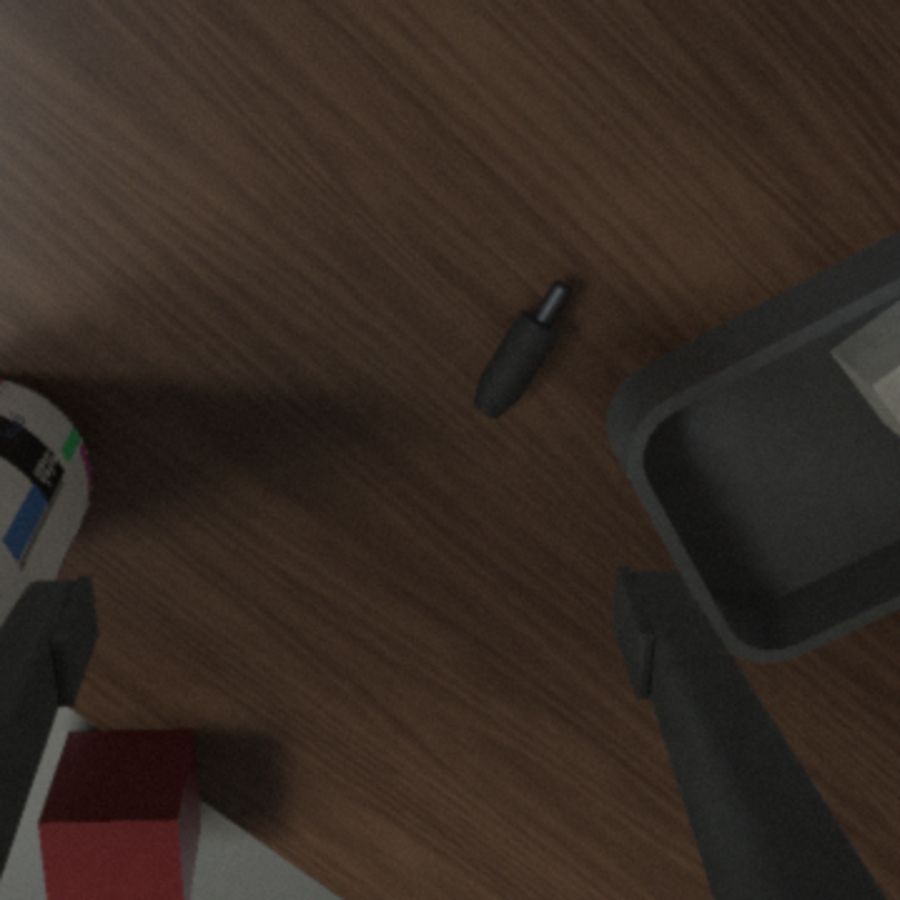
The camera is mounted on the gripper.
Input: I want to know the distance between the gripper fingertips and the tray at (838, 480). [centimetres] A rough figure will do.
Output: 19 cm.
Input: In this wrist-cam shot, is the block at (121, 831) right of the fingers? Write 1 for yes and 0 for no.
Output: 0
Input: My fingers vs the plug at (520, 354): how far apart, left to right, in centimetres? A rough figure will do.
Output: 4 cm right.
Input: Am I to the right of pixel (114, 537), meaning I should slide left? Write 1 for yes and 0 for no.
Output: 1
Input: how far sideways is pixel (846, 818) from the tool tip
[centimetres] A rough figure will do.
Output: 14 cm right.
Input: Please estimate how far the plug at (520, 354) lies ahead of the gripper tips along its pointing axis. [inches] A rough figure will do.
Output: 5 in.
